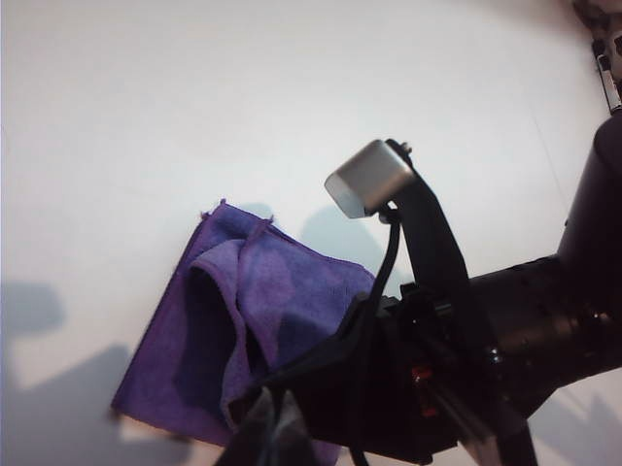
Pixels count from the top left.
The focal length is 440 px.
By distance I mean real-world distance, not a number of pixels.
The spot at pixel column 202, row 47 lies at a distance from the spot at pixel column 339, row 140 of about 5 inches.
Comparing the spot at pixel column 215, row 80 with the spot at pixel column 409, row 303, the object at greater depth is the spot at pixel column 215, row 80.
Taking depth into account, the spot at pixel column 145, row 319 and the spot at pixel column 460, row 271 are 8 inches apart.
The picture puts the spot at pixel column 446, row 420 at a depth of 6 inches.
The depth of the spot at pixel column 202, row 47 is 14 inches.
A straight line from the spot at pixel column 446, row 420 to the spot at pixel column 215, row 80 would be 12 inches long.
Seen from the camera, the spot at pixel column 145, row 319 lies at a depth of 11 inches.
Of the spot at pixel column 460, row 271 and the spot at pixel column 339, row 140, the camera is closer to the spot at pixel column 460, row 271.
